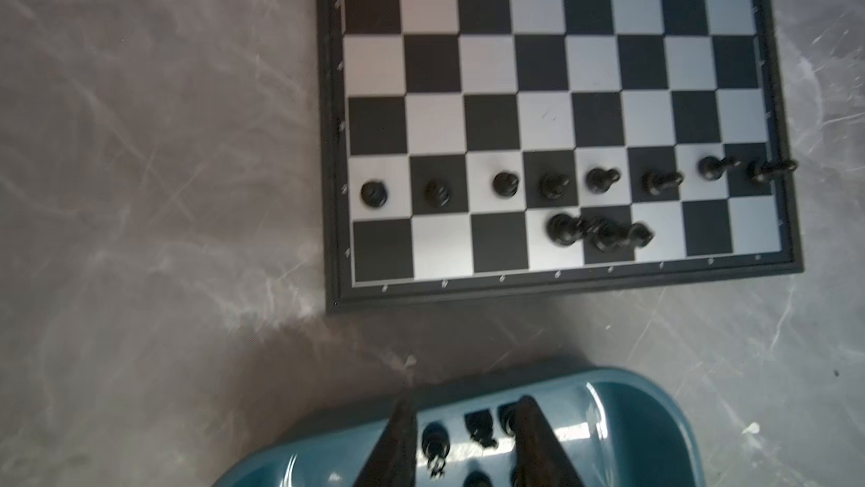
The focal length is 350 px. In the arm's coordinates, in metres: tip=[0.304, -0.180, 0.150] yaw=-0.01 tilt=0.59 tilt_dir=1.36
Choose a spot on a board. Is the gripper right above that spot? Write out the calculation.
Board: at (534, 44)
Where the gripper would land: (437, 325)
Offset right in the picture ≈ 0.061 m
Offset up in the picture ≈ 0.172 m
Picture right, in the arm's axes = (cos(yaw), sin(yaw)) = (cos(-0.01), sin(-0.01)) = (1.000, -0.010)
Picture up, in the arm's axes = (-sin(yaw), cos(yaw)) = (0.010, 1.000)
Move = offset right × picture right + offset up × picture up = 0.061 × (1.000, -0.010) + 0.172 × (0.010, 1.000) = (0.063, 0.171) m
Goal = tip + move = (0.304, -0.180) + (0.063, 0.171) = (0.367, -0.009) m
Length of the move = √(0.063² + 0.171²) = 0.182 m
Lined up (within 0.02 m)? 0.182 ≥ 0.02, so no
